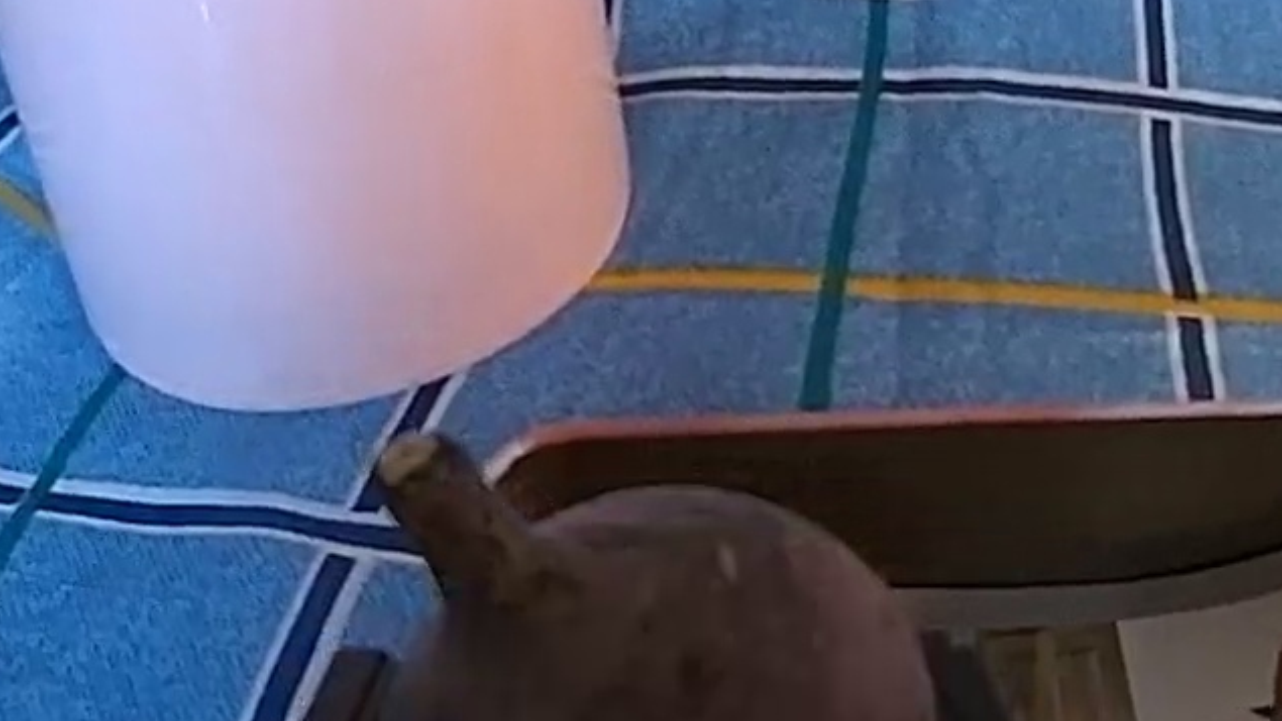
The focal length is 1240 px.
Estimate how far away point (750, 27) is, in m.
0.34
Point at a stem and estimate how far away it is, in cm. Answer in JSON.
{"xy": [481, 548], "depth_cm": 8.9}
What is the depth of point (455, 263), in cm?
25.0
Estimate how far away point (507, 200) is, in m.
0.25
